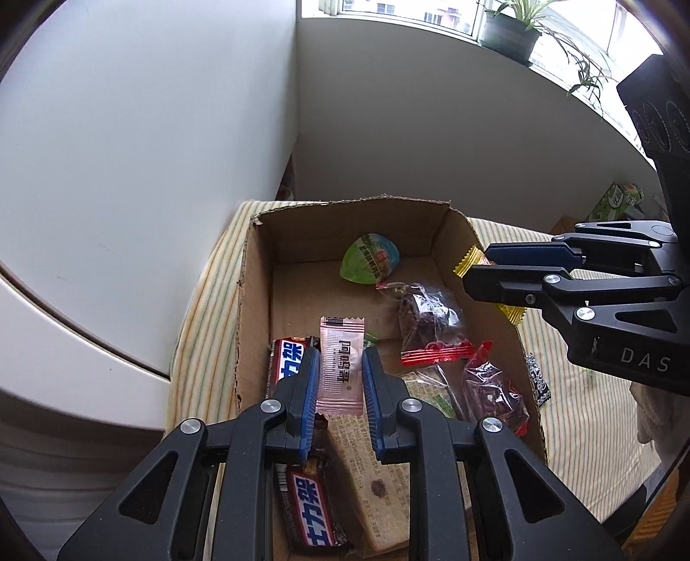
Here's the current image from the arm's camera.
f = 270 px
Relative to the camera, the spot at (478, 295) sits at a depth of 0.119 metres.
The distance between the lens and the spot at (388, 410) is 0.078 metres.
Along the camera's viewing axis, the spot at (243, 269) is 0.154 metres out.
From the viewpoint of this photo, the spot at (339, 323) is 0.128 metres away.
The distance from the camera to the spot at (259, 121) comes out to 0.307 metres.
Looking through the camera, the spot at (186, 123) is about 0.150 metres away.
